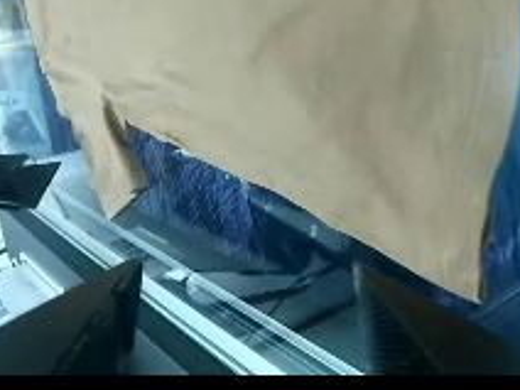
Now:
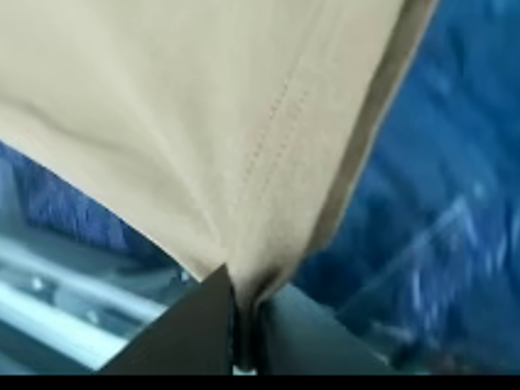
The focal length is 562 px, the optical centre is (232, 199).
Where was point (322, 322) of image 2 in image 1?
on the gripper
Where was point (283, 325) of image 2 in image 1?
on the gripper
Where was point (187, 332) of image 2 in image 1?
on the gripper
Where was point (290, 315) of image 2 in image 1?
on the gripper
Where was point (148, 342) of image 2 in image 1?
on the gripper
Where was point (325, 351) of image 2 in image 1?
on the gripper
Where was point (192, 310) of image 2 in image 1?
on the gripper
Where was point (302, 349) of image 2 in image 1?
on the gripper
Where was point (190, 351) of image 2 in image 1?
on the gripper
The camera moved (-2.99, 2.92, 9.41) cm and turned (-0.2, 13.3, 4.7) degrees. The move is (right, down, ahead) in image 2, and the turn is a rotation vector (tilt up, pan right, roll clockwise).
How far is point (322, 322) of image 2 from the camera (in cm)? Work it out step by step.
In image 1: it moves with the camera, so can't triangulate
Depth by eye ≈ 12.0 cm
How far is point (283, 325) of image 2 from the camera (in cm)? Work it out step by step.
In image 1: it moves with the camera, so can't triangulate
Depth by eye ≈ 12.1 cm
